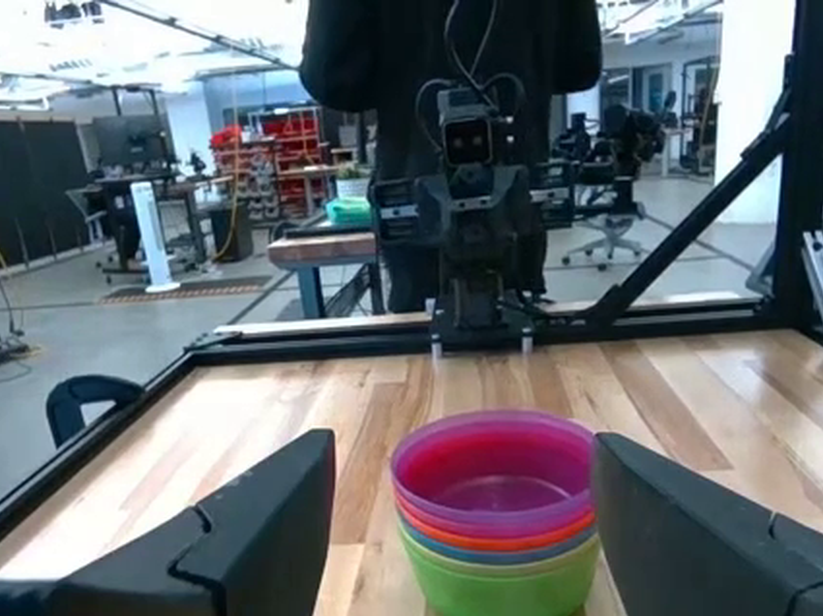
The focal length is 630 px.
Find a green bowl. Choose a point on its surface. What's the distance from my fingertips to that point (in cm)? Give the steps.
Where the fingertips would meet: at (474, 464), depth: about 11.0 cm
Green bowl: at (510, 607), depth: about 31.8 cm
Forward = object depth - fingertip depth = 31.8 - 11.0 = 20.8 cm
Right of the fingertips: about 3.7 cm
Down from the fingertips: about 10.9 cm
Total distance = sqrt(forward^2 + right^2 + down^2) = sqrt(20.8^2 + 3.7^2 + 10.9^2) = 23.8 cm
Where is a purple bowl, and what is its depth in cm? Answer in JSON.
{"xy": [492, 465], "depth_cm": 39.3}
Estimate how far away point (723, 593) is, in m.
0.069
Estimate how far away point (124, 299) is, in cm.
510.8
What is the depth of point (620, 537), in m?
0.095
